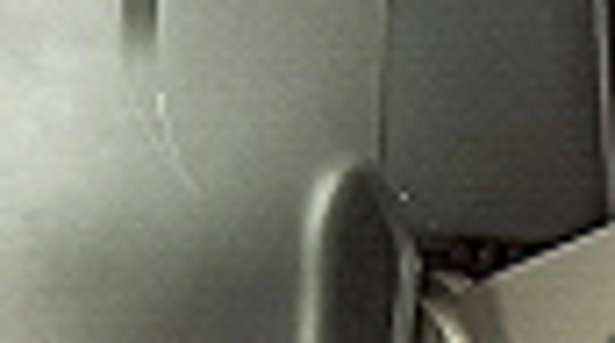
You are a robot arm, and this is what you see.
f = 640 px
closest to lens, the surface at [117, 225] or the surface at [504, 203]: the surface at [117, 225]
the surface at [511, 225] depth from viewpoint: 41 centimetres
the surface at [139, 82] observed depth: 31 centimetres
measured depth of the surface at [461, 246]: 39 centimetres
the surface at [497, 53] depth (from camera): 42 centimetres
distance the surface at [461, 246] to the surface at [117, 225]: 21 centimetres
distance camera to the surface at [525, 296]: 26 centimetres
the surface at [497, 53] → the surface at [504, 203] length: 10 centimetres
